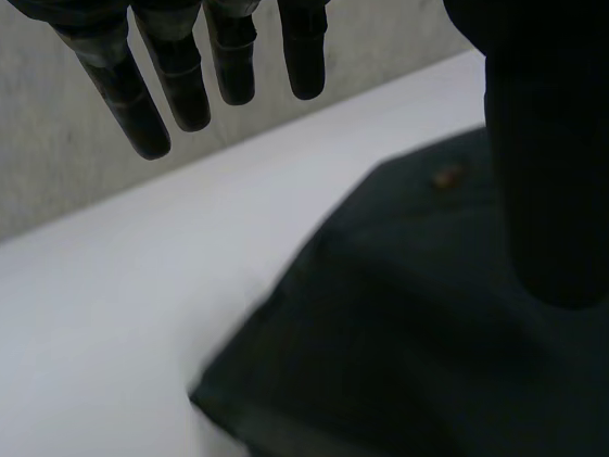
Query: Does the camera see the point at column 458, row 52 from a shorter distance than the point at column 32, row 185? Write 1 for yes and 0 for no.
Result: 0
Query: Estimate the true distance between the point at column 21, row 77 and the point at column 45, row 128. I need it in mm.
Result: It's about 66 millimeters.
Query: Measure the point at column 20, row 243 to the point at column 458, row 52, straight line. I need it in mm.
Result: Straight line: 812 millimeters.
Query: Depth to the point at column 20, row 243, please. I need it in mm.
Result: It's about 618 millimeters away.
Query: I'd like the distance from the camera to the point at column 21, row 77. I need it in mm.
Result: I'd say 561 millimeters.
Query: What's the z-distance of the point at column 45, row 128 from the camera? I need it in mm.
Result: The point at column 45, row 128 sits about 590 millimeters away.
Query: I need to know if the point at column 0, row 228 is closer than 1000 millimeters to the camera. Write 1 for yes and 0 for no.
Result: 1
